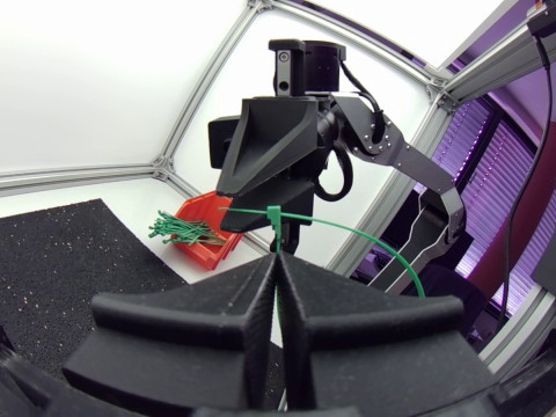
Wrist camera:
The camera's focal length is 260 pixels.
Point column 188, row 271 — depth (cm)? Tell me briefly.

Roughly 57.7 centimetres.

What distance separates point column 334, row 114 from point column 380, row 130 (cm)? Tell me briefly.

About 5.8 centimetres apart.

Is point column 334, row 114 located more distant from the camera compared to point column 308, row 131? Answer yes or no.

yes

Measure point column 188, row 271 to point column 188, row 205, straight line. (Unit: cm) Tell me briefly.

They're about 15.9 centimetres apart.

